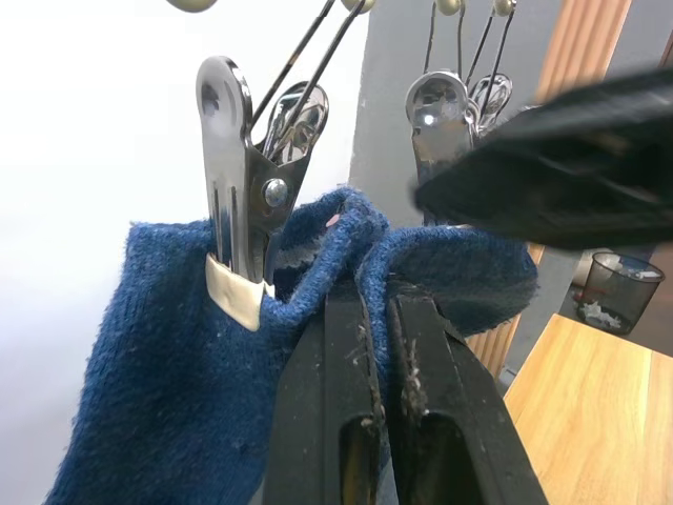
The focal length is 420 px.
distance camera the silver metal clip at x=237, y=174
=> 8.5 cm
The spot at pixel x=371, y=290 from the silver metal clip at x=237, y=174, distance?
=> 3.6 cm
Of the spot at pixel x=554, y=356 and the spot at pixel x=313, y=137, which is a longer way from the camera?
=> the spot at pixel x=554, y=356
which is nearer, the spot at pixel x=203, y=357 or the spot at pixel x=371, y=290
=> the spot at pixel x=371, y=290
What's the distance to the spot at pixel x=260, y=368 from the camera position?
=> 9.6 cm
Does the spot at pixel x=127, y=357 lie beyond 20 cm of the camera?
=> no
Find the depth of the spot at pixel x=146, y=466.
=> 11.0 cm
